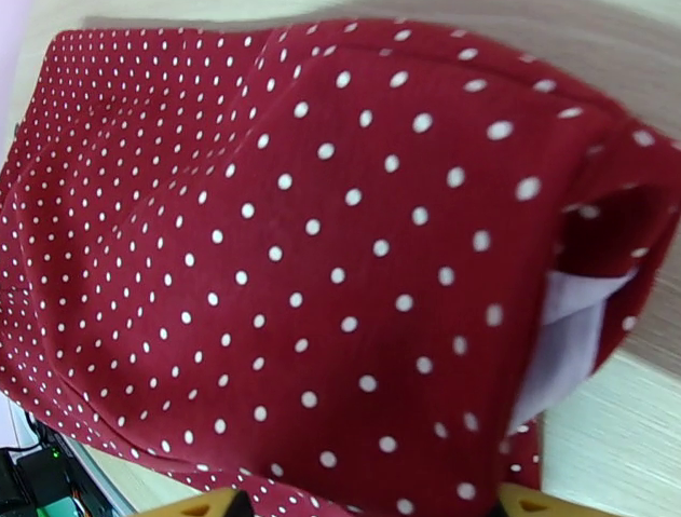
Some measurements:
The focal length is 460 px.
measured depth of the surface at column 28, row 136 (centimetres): 30.4
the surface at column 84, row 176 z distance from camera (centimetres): 23.3
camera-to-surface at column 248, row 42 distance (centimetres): 17.3
